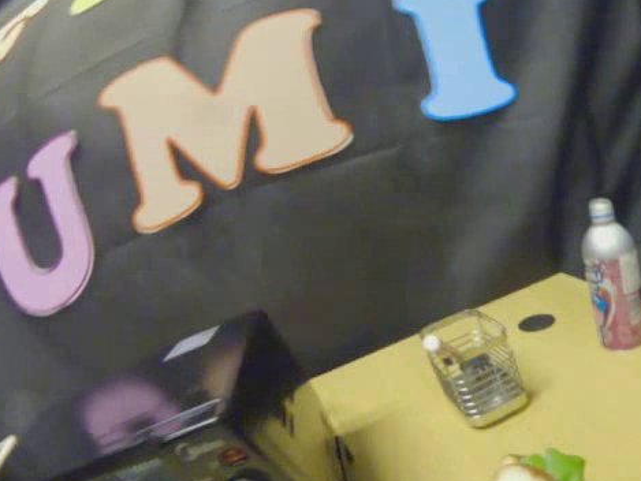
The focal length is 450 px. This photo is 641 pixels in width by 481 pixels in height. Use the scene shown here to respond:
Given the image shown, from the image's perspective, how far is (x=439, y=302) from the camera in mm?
746

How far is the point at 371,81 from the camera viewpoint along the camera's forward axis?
70.2 cm

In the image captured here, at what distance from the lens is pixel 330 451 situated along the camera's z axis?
1.155 feet

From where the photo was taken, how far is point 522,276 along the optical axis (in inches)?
28.65

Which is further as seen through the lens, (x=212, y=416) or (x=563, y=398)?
(x=563, y=398)

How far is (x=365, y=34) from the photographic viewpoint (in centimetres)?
69.1

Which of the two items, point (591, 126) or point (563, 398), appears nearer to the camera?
point (563, 398)

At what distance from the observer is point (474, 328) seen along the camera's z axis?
0.390m

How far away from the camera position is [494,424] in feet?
1.161

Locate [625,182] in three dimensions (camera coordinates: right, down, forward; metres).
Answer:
(0.596, -0.165, 0.758)

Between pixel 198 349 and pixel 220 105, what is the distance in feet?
1.548

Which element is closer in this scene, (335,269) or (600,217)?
(600,217)

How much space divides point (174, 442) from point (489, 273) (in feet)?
2.103

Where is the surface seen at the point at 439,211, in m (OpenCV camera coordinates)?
(0.195, -0.057, 0.733)

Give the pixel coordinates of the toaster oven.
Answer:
[168, 463]

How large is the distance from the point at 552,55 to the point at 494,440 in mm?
750

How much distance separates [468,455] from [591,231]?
29.2 cm

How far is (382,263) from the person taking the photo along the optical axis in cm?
73.5
